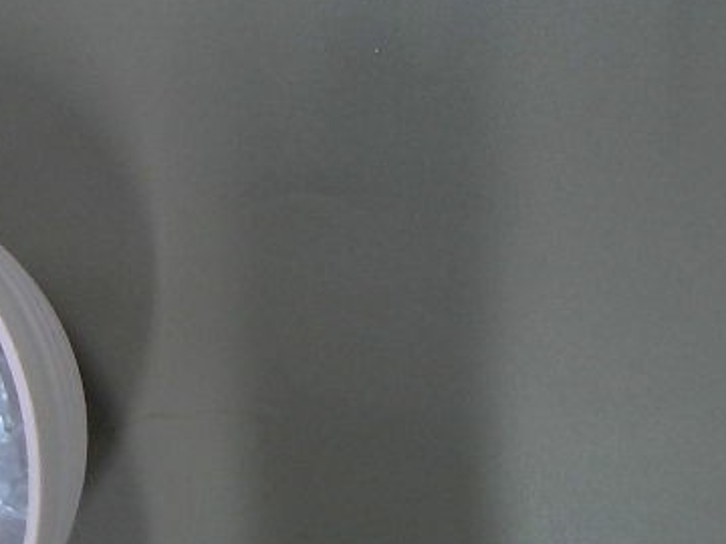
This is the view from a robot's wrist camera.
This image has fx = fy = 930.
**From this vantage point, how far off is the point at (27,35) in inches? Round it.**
15 in or so.

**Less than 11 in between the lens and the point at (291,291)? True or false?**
False

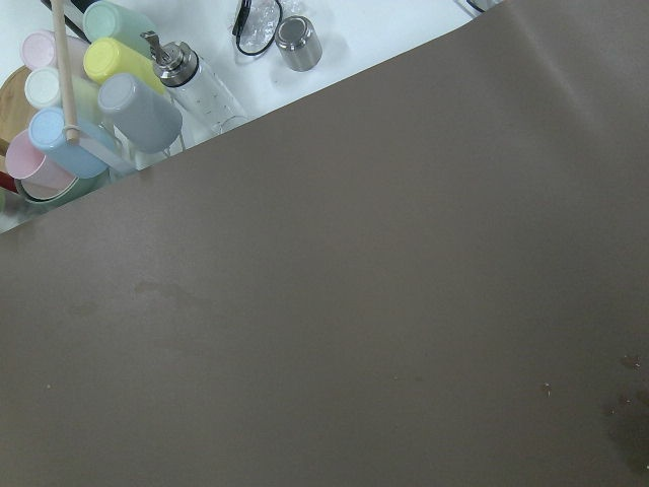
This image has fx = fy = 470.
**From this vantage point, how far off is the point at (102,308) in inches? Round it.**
21 in or so.

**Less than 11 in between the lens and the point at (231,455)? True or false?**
False

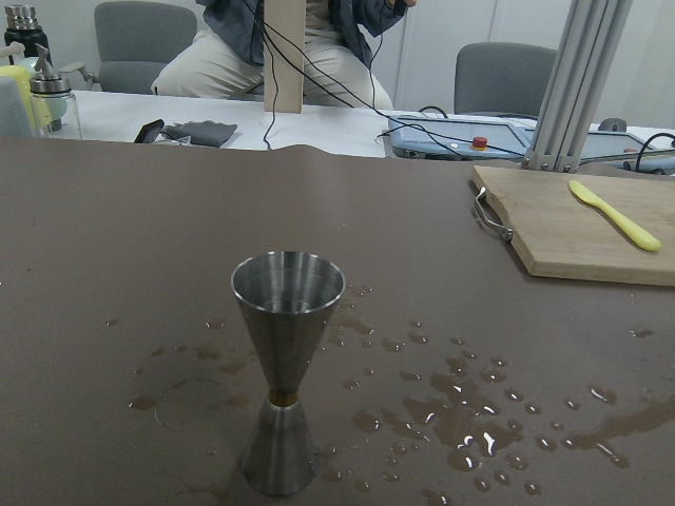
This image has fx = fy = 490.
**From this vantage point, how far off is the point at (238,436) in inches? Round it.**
11 in or so.

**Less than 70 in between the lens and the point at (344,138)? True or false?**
True

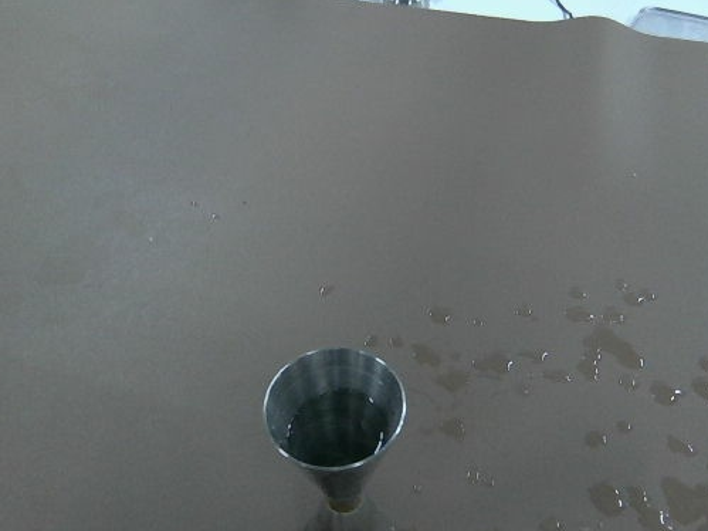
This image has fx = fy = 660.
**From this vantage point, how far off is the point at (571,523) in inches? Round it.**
12 in or so.

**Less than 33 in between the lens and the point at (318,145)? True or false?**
True

